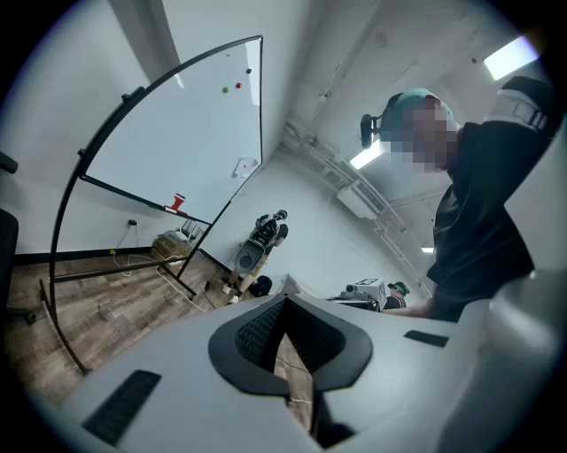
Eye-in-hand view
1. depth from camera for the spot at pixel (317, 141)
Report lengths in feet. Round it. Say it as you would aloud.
seven feet
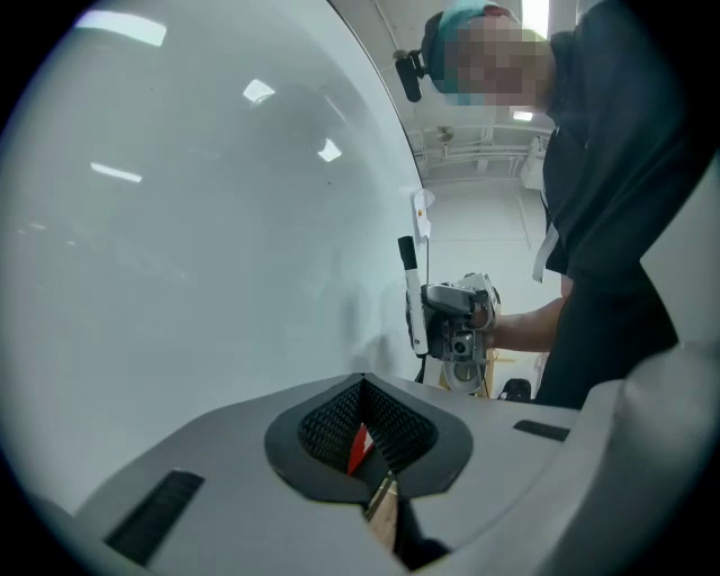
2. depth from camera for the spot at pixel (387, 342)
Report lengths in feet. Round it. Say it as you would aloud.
one foot
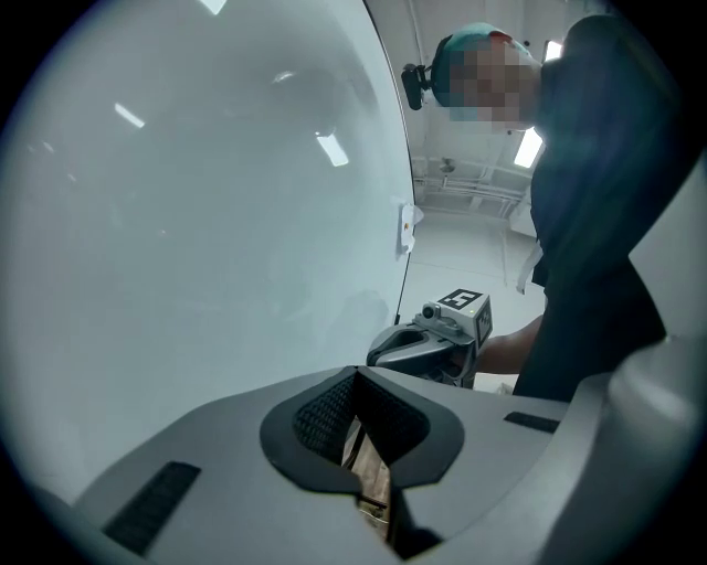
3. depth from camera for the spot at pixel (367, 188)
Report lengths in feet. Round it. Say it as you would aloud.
one foot
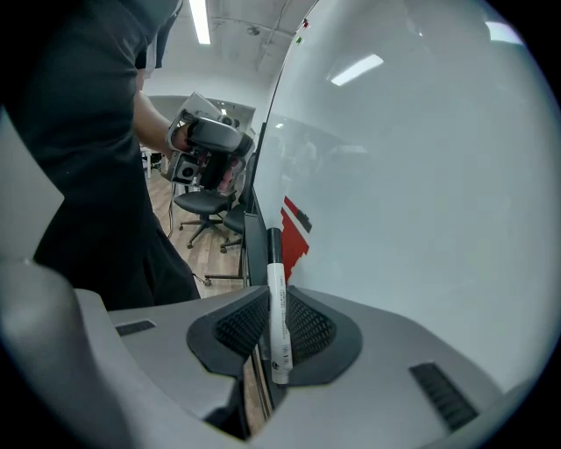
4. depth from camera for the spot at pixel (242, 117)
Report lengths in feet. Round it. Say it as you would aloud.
nine feet
